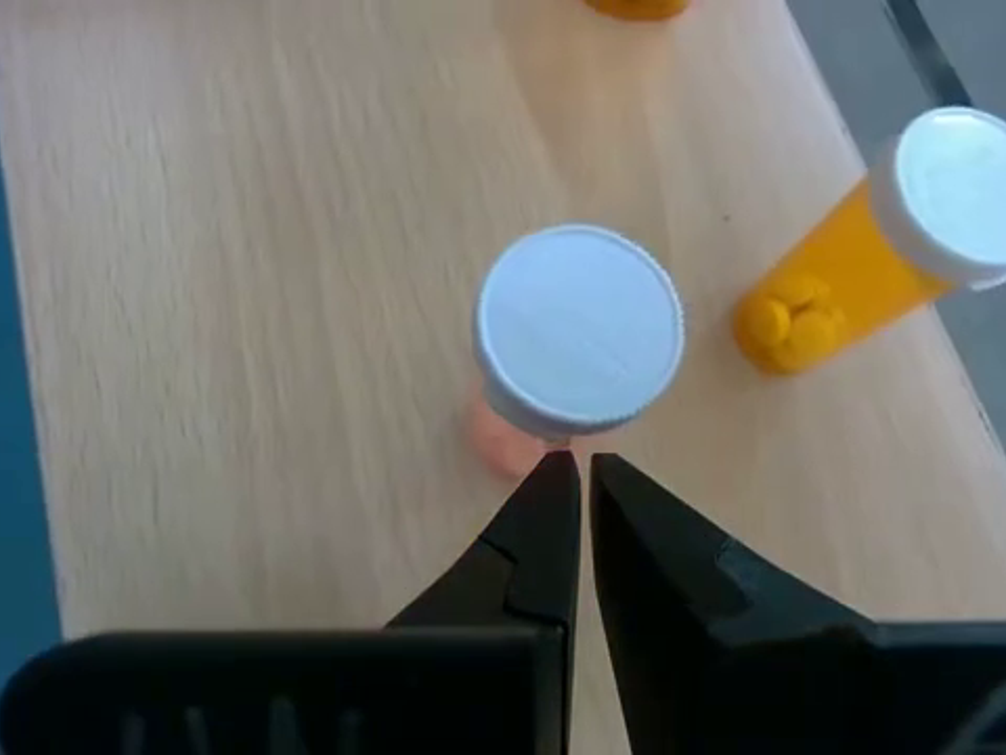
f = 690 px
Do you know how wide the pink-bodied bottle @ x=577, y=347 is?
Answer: I'd put it at 1.0 in.
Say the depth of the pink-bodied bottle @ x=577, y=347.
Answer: About 3.3 in.
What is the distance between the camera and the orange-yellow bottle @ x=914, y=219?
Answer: 3.8 in or so.
